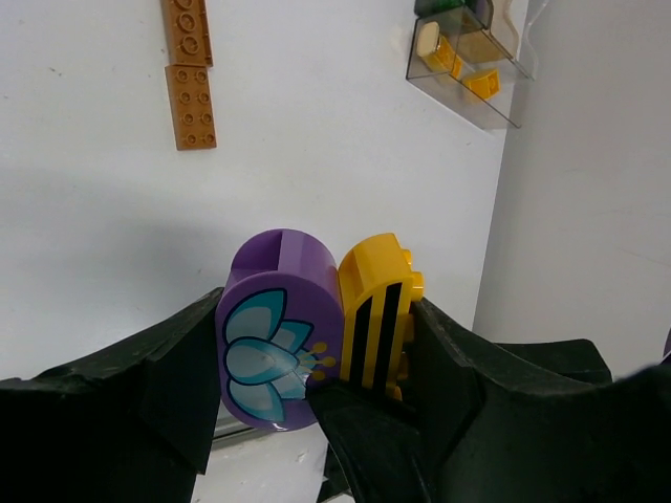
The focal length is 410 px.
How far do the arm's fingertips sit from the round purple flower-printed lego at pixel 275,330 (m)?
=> 0.030 meters.
